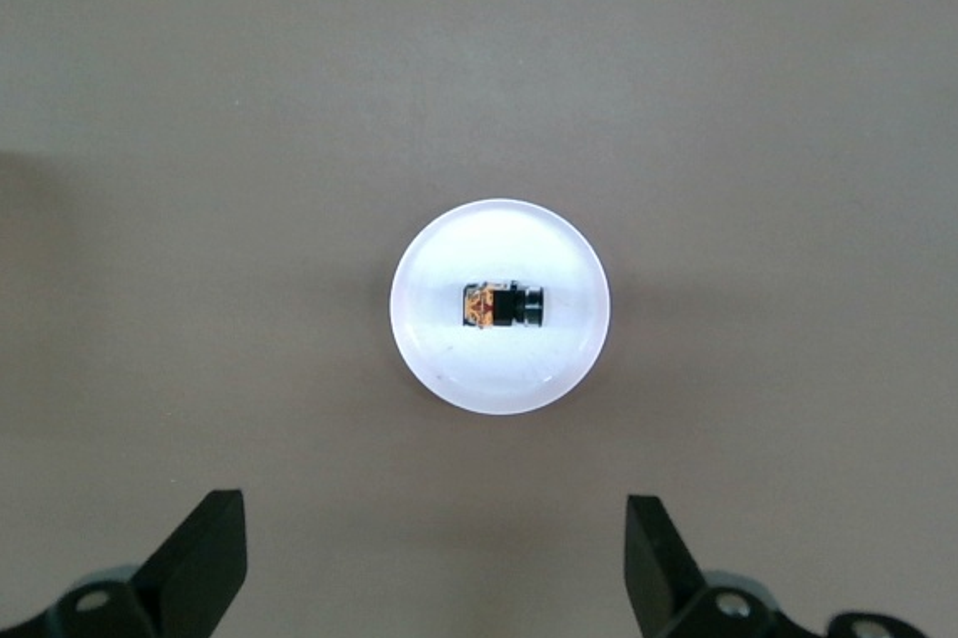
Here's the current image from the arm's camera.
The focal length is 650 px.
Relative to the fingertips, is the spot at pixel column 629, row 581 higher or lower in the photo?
Lower.
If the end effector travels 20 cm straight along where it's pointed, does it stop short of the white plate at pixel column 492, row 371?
Yes.
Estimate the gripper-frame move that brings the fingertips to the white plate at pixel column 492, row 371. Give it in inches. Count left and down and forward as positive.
-0.9, 2.8, 15.7
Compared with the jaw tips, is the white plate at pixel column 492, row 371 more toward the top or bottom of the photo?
Top.
